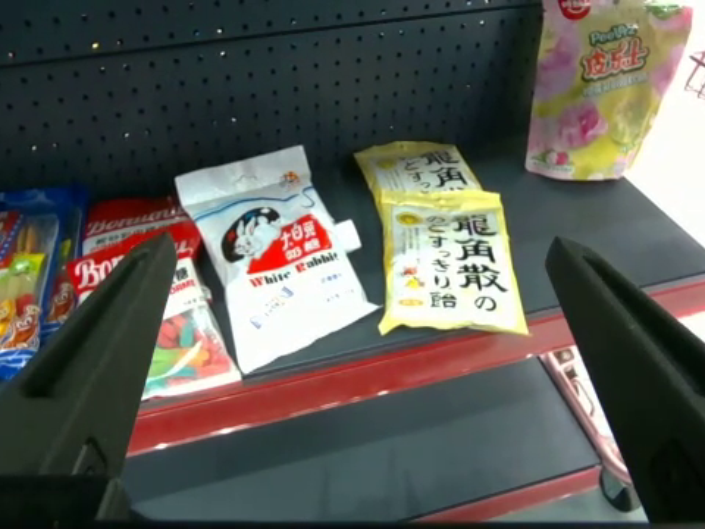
distance from camera to the spot at pixel 544,119 = 0.588 meters
camera range gap the spot at pixel 644,180 over the spot at pixel 529,246 = 0.154 meters
depth difference (the spot at pixel 458,84 farther than the spot at pixel 197,388) = 0.208 meters
Euclidean distance the spot at pixel 483,335 to the spot at pixel 350,488 = 0.415 meters
nearest to cam (the spot at pixel 350,488|the spot at pixel 483,335) = the spot at pixel 483,335
distance from the spot at pixel 544,119 to the spot at pixel 529,246 = 0.166 meters
